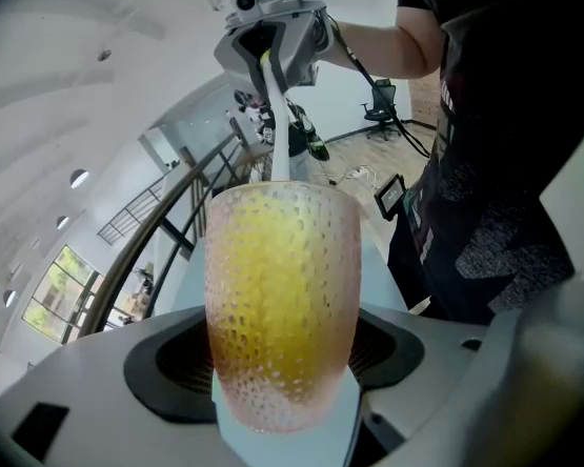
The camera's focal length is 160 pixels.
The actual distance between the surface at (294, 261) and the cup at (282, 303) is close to 0.019 metres.
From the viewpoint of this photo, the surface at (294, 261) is 0.066 metres away.
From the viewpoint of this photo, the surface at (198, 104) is 3.300 metres away.
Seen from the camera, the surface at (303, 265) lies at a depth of 0.066 metres.
